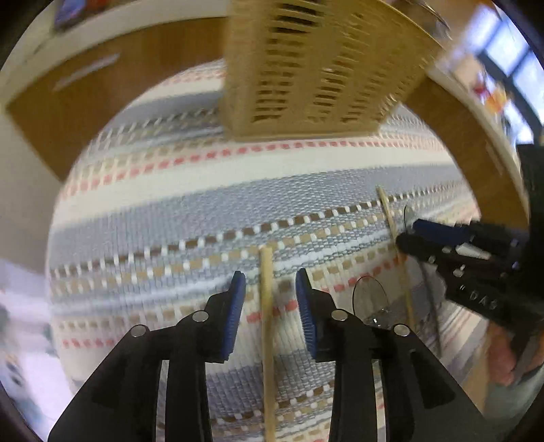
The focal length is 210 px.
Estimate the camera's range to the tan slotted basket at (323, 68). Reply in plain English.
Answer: Its depth is about 4 in.
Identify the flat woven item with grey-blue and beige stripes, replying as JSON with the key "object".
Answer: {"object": "mat"}
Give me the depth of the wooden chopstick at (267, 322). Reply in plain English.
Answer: Estimated at 5 in.
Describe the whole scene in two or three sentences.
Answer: A striped woven mat lies on a wooden surface with a tan slotted basket at its far end. A wooden chopstick lies between the two black gripper fingers at the bottom of the view. To the right, another black gripper reaches in near a second stick and some shiny spoon-like utensils.
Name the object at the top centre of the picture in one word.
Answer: basket
